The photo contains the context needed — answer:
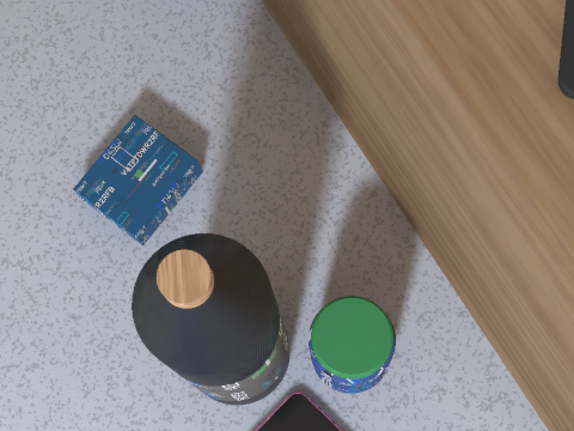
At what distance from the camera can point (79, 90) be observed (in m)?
0.941

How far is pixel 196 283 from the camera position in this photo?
0.572 m

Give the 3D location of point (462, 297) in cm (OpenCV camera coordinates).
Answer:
(14.4, 6.7, 86.6)

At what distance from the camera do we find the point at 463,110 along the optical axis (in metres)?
0.591

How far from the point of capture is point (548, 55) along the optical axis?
58.3cm

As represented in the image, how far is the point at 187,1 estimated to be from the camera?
3.142ft

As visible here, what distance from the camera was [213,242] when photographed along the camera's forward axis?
64.0 cm

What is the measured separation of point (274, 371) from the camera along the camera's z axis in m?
0.786

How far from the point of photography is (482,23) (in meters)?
0.590

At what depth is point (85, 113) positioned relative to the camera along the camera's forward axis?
93.5cm

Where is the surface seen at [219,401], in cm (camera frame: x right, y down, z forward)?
(-5.5, 15.2, 85.5)
